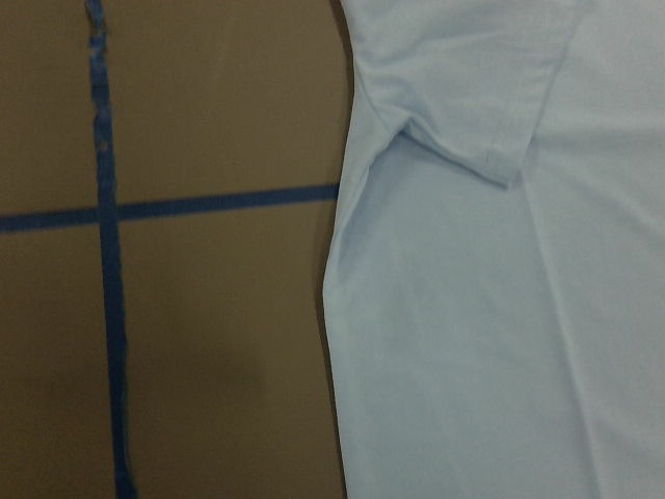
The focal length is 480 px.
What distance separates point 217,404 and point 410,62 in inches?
9.24

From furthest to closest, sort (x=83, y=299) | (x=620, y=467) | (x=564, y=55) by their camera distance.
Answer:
(x=564, y=55) → (x=620, y=467) → (x=83, y=299)

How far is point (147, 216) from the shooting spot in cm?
26.3

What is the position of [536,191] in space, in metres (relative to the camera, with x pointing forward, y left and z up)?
(0.300, -0.126, 0.038)

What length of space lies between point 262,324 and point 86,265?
0.317 feet

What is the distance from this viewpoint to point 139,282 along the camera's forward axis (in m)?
0.26

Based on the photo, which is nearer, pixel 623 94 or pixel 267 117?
pixel 267 117

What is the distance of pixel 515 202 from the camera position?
0.30m

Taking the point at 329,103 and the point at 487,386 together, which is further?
the point at 329,103

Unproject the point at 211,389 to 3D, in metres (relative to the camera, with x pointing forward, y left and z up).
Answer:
(0.247, 0.062, -0.070)

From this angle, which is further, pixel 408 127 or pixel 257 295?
pixel 408 127

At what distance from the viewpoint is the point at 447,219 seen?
28.7 cm

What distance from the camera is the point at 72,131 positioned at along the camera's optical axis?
0.27 m

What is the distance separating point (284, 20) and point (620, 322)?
279 millimetres

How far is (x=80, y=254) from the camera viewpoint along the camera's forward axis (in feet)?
0.83

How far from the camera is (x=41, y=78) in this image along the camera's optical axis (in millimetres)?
272

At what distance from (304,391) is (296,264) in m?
0.07

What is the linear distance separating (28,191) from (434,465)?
0.854 ft

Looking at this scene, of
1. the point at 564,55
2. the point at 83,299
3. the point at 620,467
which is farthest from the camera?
the point at 564,55

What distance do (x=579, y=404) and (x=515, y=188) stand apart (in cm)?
13.1

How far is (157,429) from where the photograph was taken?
0.24 m

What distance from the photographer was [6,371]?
0.23 m

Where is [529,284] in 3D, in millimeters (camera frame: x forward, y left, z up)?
(285, -116, -19)
